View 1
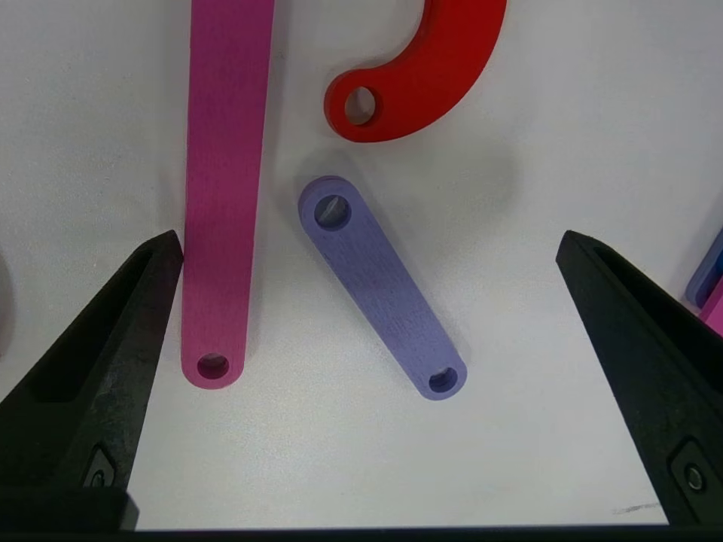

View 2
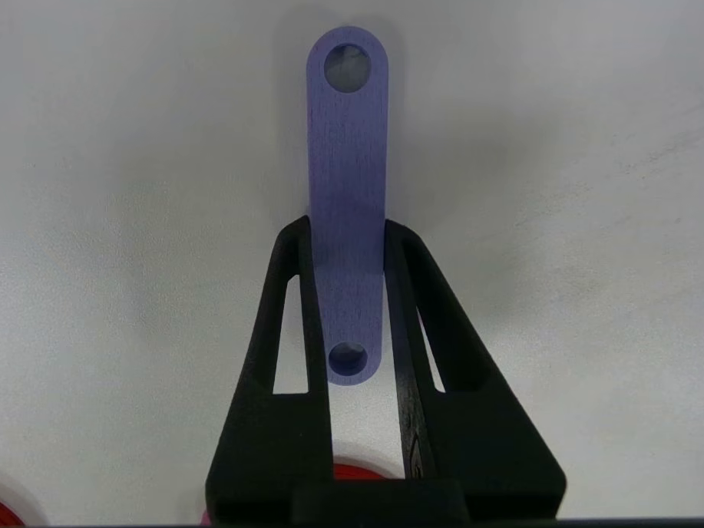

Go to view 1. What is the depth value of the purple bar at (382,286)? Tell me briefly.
I'd estimate 14.4 cm.
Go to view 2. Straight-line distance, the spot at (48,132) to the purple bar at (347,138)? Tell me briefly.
Best guess: 7.0 cm.
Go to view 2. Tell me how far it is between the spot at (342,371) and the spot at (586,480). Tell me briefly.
Close to 9.6 cm.
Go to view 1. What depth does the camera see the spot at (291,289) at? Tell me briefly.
The camera is 14.4 cm from the spot at (291,289).
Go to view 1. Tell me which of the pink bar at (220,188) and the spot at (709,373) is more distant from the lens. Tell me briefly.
The more distant is the pink bar at (220,188).
